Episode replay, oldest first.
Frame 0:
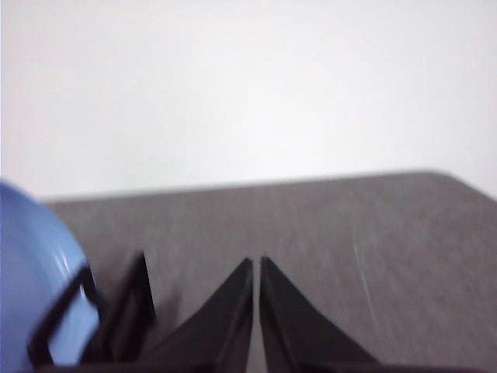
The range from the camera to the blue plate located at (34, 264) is 34.3 centimetres.
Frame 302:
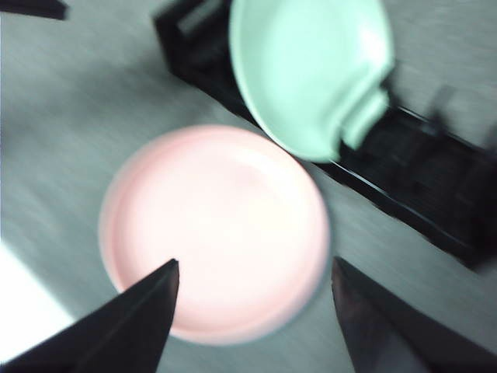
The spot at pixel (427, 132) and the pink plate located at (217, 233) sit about 24.1 centimetres from each other.
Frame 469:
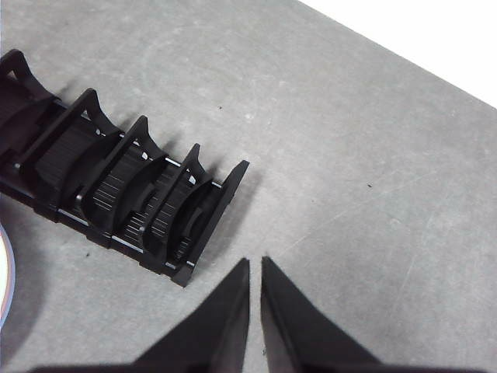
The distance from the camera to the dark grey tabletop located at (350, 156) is 48.5 centimetres.
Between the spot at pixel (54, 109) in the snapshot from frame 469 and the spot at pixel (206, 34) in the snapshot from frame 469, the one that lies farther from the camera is the spot at pixel (206, 34) in the snapshot from frame 469.
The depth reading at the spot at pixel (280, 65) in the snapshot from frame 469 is 52.6 centimetres.
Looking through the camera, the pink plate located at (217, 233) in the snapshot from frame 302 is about 34.7 centimetres away.
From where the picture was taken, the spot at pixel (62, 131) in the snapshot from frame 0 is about 68.8 centimetres away.
